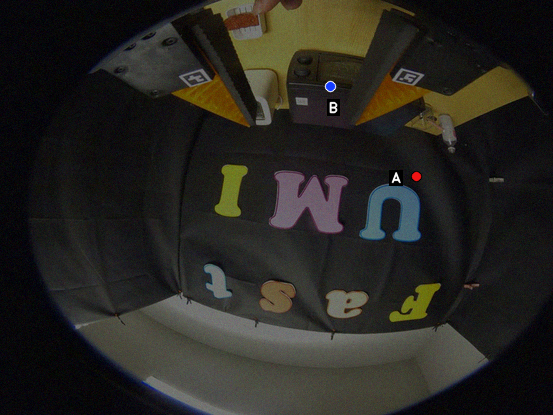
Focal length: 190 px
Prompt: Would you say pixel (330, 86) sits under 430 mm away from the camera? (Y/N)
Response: Y.

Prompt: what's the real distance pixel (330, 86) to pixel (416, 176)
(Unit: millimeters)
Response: Roughly 712 mm.

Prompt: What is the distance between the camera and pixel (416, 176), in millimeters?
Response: Roughly 712 mm.

